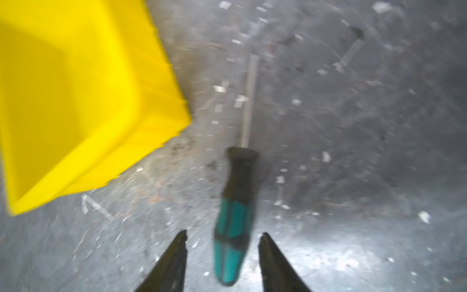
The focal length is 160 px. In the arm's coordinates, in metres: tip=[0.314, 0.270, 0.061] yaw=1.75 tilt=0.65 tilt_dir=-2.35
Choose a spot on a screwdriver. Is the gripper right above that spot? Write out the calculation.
Screwdriver: at (232, 228)
Going straight down, the gripper lands at: (237, 222)
Gap right in the picture: about -0.003 m
Gap up in the picture: about -0.005 m
Picture right, in the arm's axes = (cos(yaw), sin(yaw)) = (cos(1.75), sin(1.75)) = (-0.178, 0.984)
Picture up, in the arm's axes = (-sin(yaw), cos(yaw)) = (-0.984, -0.178)
Move = gap right * picture right + gap up * picture up = -0.003 * (-0.178, 0.984) + (-0.005) * (-0.984, -0.178) = (0.005, -0.002) m
Goal = tip + move = (0.314, 0.270) + (0.005, -0.002) = (0.319, 0.268) m
Distance to move = sqrt(0.005^2 + (-0.002)^2) = 0.005 m
Lined up (within 0.02 m)? 0.005 < 0.02, so yes
